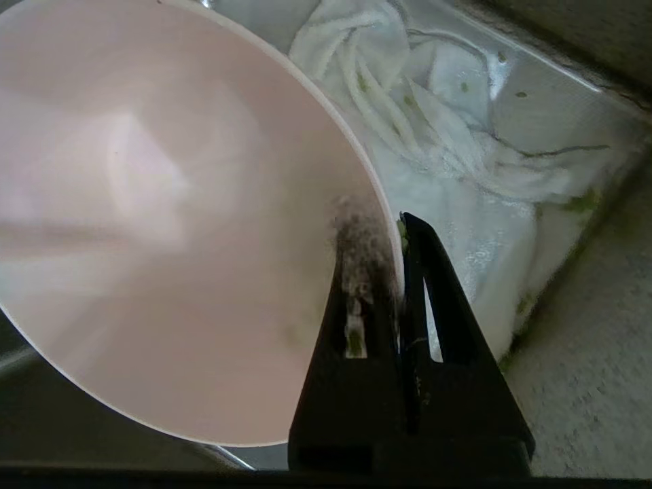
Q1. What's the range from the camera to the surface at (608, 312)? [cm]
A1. 26.7 centimetres

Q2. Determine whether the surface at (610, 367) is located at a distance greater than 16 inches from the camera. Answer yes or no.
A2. no

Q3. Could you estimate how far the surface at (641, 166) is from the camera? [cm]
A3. 31.6 centimetres

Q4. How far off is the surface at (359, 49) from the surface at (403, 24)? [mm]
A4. 39 millimetres

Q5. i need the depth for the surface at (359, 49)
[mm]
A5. 346 millimetres

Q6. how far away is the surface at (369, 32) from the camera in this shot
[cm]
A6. 34.4 centimetres

